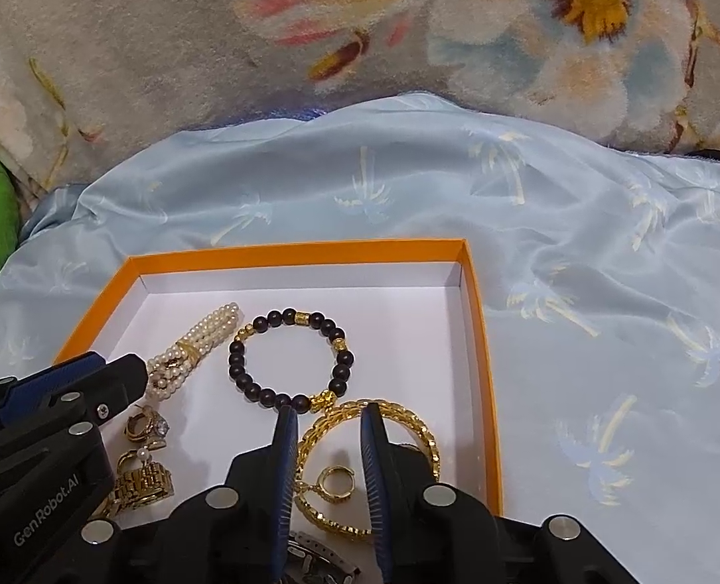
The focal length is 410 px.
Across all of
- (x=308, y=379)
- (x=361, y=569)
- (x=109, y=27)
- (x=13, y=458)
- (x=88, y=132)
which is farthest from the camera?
(x=88, y=132)

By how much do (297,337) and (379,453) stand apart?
4.77 inches

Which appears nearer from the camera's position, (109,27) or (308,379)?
(308,379)

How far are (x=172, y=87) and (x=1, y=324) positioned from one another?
0.249 m

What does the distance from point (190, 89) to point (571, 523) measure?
37.7cm

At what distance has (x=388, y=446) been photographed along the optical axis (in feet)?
0.318

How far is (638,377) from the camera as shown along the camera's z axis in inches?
6.37

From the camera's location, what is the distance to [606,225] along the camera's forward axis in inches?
8.05

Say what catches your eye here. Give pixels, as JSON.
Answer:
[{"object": "gold chain bangle", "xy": [419, 437]}]

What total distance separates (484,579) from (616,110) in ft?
1.130

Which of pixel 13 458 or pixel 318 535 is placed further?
pixel 318 535

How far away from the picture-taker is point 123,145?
1.113 feet

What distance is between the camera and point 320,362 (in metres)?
0.195

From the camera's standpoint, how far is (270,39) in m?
0.267

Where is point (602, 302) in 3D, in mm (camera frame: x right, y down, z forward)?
(131, 4, 194)

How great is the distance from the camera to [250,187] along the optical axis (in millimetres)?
274

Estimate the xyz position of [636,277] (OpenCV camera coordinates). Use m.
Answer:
(0.153, -0.011, 0.190)

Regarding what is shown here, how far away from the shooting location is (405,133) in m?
0.237
